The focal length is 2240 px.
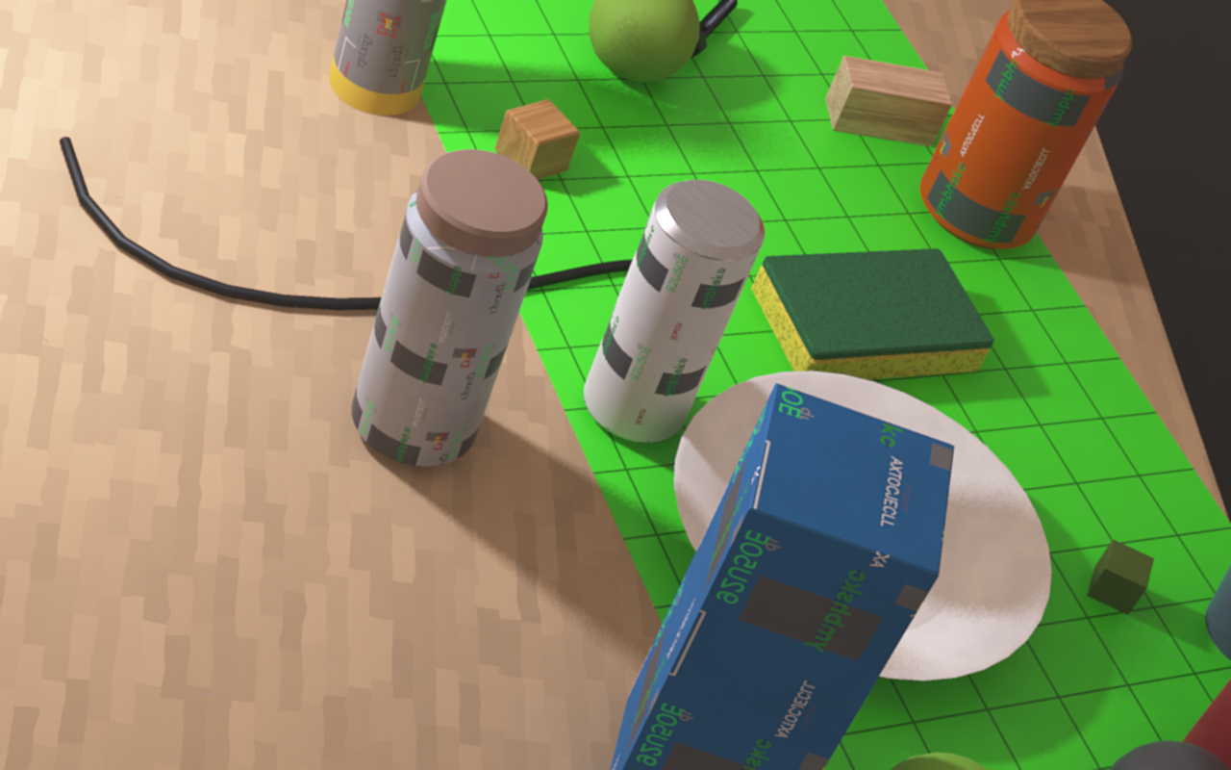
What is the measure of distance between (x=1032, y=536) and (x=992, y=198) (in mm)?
238

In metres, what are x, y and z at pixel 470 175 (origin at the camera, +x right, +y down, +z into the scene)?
(-0.063, -0.091, 0.973)

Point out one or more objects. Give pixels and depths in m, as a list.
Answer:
- block [888, 101]: 1.319 m
- box [792, 593]: 0.829 m

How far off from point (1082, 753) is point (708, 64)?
49.7cm

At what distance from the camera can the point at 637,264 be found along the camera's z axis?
1.047 metres

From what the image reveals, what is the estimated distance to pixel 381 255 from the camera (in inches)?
45.27

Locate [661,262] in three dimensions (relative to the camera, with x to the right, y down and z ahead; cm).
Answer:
(2.1, -5.6, 102.8)

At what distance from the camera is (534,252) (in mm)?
978

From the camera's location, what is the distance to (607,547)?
105.4 cm

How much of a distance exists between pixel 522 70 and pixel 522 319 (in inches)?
8.06

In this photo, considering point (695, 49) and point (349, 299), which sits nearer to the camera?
point (349, 299)

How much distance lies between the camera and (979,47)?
1439 millimetres

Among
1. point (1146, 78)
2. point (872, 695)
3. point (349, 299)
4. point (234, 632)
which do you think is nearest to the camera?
point (234, 632)

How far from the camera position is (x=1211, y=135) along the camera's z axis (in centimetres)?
293.0

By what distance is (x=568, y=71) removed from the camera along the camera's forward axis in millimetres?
1301

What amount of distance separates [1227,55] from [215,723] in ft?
8.031

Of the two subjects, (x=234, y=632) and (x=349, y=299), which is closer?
(x=234, y=632)

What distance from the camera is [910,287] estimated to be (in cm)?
121.0
